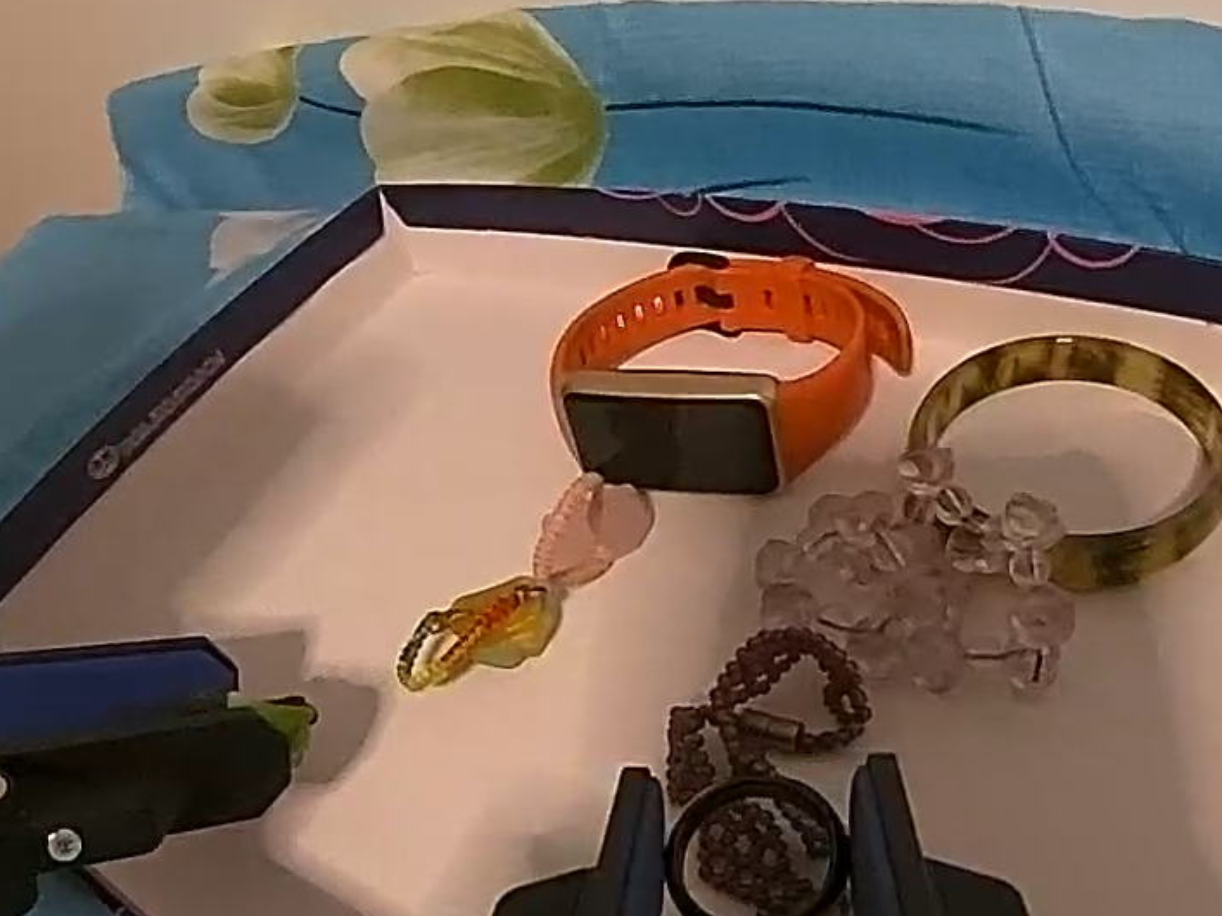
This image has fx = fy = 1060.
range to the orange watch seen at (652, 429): 194 mm
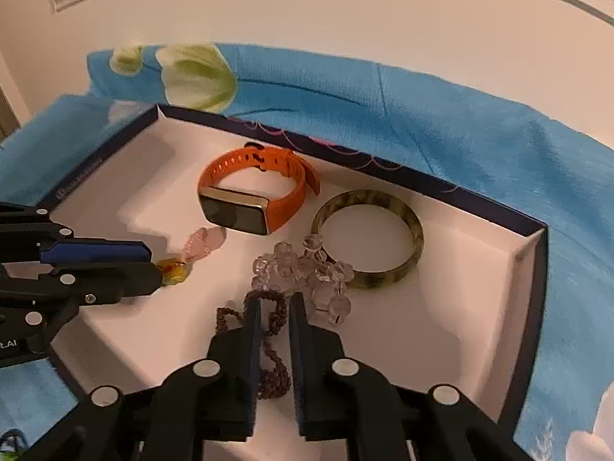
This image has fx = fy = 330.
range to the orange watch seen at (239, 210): 175 mm
